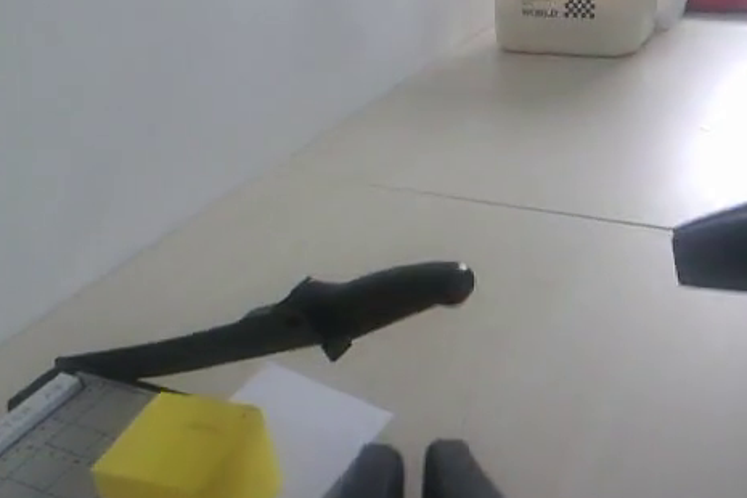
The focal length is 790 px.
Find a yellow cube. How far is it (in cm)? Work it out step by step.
Pixel: (187, 482)
Edge pixels: (98, 461), (275, 495)
Span in pixels = √((275 - 98)² + (495 - 461)²) = 180 px
Real span ≈ 9.2 cm
Distance = focal length · real span / span in pixels = 790 · 9.2 / 180 = 40.4 cm
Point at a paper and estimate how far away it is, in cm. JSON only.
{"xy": [323, 426], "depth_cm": 48.4}
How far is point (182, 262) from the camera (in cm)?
76.1
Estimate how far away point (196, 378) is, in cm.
59.0
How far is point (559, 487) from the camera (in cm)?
47.0
